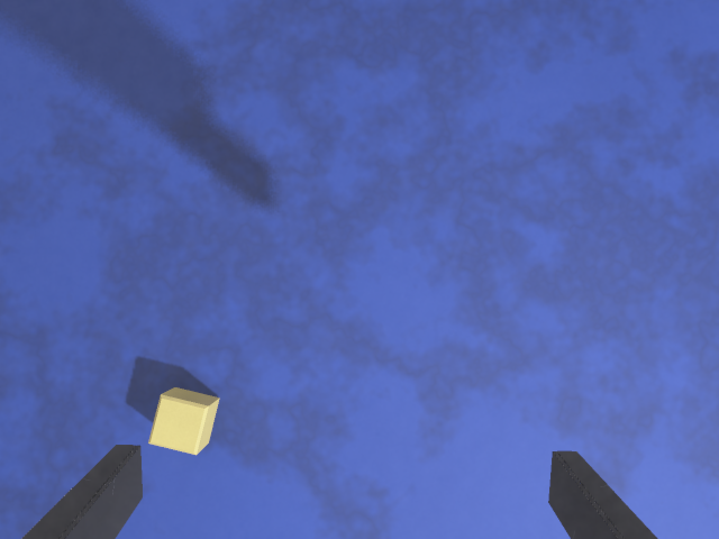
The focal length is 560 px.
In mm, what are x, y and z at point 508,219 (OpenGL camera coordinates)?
(68, 23, -255)

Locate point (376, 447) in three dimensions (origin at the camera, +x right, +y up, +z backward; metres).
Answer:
(0.008, -0.080, -0.250)

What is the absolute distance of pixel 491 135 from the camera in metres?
0.26

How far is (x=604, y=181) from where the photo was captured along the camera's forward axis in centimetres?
25.6

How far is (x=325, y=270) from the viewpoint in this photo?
0.833ft

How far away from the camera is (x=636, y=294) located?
25.4cm

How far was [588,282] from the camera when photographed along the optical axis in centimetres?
25.4

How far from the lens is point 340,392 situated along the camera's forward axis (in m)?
0.25

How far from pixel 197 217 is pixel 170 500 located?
0.13 metres

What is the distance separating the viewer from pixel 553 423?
251 mm

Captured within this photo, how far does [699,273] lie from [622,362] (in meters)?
0.05

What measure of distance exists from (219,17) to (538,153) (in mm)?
161

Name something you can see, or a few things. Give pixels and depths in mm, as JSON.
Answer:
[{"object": "cube", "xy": [183, 420], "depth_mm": 230}]

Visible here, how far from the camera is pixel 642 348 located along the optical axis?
0.828ft

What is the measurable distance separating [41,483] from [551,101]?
289mm
